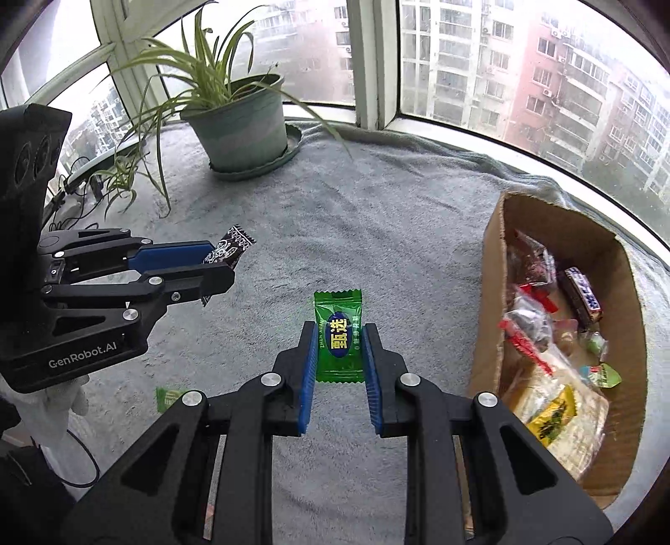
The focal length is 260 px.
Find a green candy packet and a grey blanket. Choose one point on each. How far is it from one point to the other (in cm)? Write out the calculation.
Green candy packet: pixel (338, 309), depth ≈ 12.9 cm
Grey blanket: pixel (392, 222), depth ≈ 26.2 cm
Difference across the image ≈ 8.7 cm
Depth difference = 26.2 - 12.9 = 13.3 cm
Distance = sqrt(difference across the image^2 + depth difference^2) = sqrt(8.7^2 + 13.3^2) = 15.9 cm
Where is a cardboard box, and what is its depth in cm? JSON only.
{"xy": [538, 214], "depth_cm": 18.7}
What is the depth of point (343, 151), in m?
0.349
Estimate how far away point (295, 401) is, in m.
0.071
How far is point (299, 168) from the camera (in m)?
0.334
